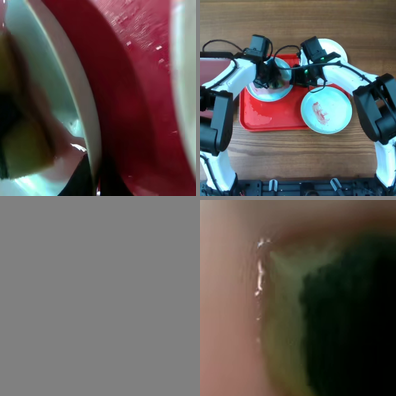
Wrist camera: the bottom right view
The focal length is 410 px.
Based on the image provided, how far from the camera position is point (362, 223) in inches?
3.46

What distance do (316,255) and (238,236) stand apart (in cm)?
1.8

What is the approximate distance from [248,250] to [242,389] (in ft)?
0.11

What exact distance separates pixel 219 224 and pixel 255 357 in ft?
0.10

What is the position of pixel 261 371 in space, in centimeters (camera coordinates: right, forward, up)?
(-0.8, 9.8, -1.7)

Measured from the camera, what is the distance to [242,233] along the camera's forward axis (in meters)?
0.09

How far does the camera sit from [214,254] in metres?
0.09

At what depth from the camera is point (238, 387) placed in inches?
3.94

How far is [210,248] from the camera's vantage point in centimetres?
9.3

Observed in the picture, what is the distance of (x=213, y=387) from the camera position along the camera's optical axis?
101 mm

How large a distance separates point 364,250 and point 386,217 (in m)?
0.01

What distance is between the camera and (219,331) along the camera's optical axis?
0.10m

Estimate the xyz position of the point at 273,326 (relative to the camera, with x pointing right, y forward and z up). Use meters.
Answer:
(-0.005, 0.093, -0.006)

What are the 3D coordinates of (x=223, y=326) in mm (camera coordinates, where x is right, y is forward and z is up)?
(-16, 98, -6)

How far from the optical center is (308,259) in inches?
3.34

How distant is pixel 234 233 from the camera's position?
0.09 m
